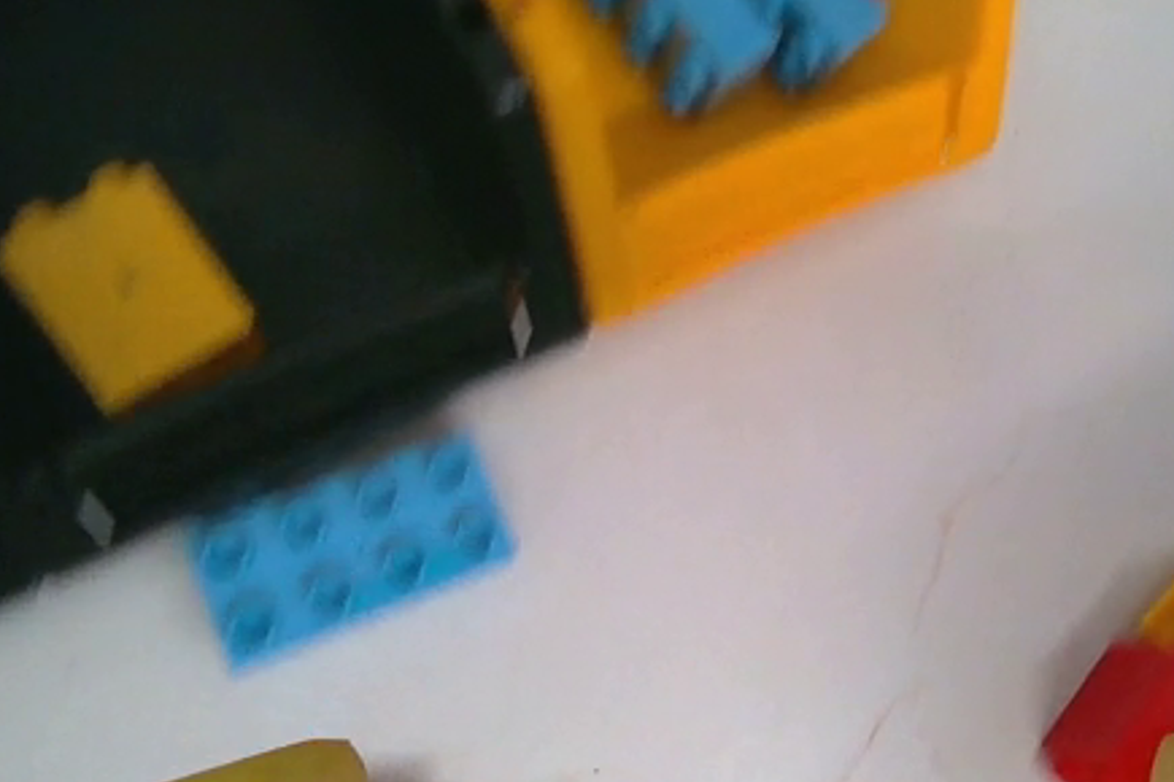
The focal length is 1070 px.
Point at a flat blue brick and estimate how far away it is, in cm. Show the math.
Position in the image: (346, 548)
Opposite edges: (205, 602), (492, 485)
Apparent size = √((492 - 205)² + (602 - 485)²) = 310 px
Actual size ≈ 6.3 cm
Depth = focal length × actual size / apparent size = 1070 × 6.3 / 310 = 21.7 cm
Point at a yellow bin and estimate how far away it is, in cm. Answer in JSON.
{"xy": [794, 160], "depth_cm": 25.2}
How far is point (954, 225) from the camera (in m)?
0.307
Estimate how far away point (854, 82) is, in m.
0.293
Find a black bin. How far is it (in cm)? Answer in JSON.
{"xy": [282, 52], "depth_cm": 25.9}
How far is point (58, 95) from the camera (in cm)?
24.3
